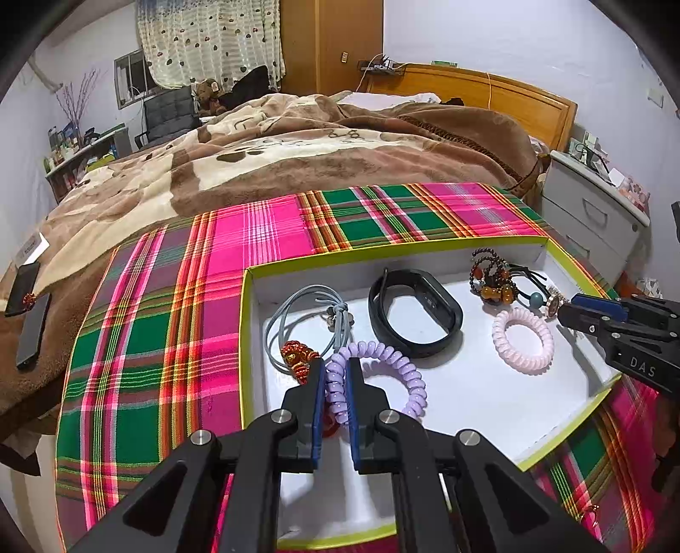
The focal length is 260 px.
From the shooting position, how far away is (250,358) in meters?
0.126

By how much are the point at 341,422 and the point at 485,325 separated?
0.122 meters

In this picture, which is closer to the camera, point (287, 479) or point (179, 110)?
point (287, 479)

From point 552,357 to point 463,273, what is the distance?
100 millimetres

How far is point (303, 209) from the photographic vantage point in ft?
0.891

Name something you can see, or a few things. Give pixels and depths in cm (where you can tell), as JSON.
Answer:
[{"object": "black wristband", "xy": [415, 317], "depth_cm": 17.0}, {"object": "lilac coil hair tie", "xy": [374, 362]}, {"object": "white tray", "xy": [565, 434]}, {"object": "grey cord", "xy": [298, 319]}]

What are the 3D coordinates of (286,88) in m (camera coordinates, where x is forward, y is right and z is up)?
(1.766, -0.454, 1.884)

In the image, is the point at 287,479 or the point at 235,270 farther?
the point at 235,270

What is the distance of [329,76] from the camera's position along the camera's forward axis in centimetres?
135.5

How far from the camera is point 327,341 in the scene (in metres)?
0.158

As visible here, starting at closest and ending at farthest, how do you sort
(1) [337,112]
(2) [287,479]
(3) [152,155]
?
(2) [287,479] → (3) [152,155] → (1) [337,112]

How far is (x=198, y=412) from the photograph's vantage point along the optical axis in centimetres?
12.3

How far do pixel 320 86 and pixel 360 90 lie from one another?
307 millimetres

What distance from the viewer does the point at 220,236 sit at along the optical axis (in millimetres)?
241

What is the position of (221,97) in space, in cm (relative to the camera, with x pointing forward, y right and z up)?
(152.3, -94.9, 164.3)

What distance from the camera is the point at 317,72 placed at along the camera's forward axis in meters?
1.314

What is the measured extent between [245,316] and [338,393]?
6.4cm

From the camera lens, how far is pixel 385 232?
0.242 meters
